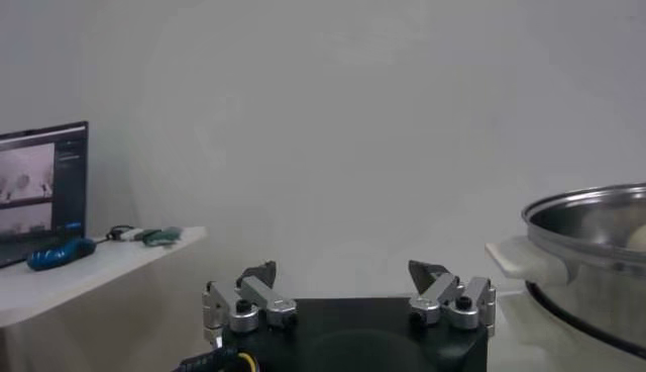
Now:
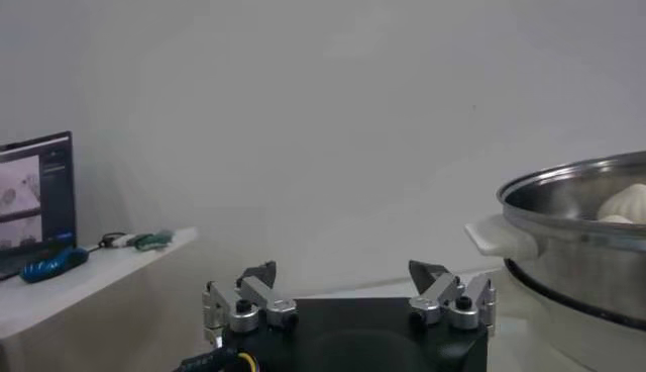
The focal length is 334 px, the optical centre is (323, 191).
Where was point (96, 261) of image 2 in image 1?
[103, 253]
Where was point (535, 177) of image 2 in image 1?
[563, 199]
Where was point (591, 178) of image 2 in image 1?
[622, 205]
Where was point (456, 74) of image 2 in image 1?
[480, 88]
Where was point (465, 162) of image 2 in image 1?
[483, 178]
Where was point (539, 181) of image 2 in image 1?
[567, 203]
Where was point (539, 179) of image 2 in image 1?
[567, 201]
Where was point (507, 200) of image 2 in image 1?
[532, 220]
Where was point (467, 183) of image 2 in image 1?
[484, 200]
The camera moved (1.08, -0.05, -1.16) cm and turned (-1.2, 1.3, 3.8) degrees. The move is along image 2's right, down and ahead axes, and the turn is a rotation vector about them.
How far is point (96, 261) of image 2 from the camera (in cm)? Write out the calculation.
Same point in image 1: (103, 253)
Lens distortion: small
Without the rotation = (103, 253) rotated by (1.2, -1.3, -3.8) degrees = (97, 262)
Shift in x = 97 − 96 = 1 px, too small to triangulate
Depth ≈ 53.5 cm
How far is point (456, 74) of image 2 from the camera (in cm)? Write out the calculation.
Same point in image 1: (480, 88)
Lens distortion: small
Without the rotation = (480, 88) rotated by (1.2, -1.3, -3.8) degrees = (465, 71)
Shift in x = 465 − 456 = 9 px, too small to triangulate
Depth ≈ 63.5 cm
